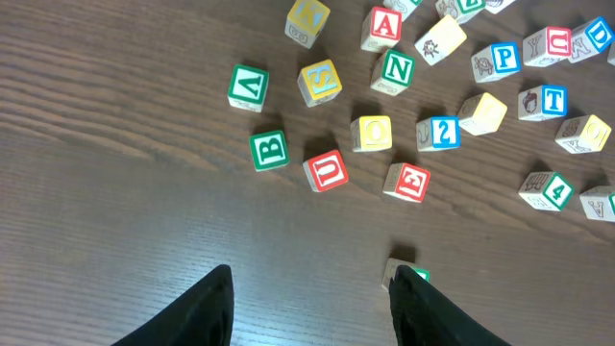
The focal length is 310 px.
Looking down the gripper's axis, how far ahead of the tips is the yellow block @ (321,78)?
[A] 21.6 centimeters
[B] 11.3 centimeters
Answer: A
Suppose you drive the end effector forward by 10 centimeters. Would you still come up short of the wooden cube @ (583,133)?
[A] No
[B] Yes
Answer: B
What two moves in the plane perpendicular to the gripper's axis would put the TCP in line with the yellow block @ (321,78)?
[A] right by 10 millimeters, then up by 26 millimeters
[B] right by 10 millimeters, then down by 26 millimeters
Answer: A
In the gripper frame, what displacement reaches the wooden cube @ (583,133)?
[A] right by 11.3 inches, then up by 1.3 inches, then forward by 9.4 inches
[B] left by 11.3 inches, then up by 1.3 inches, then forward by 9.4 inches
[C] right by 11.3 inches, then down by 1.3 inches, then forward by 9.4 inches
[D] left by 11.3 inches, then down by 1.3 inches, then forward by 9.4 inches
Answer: C
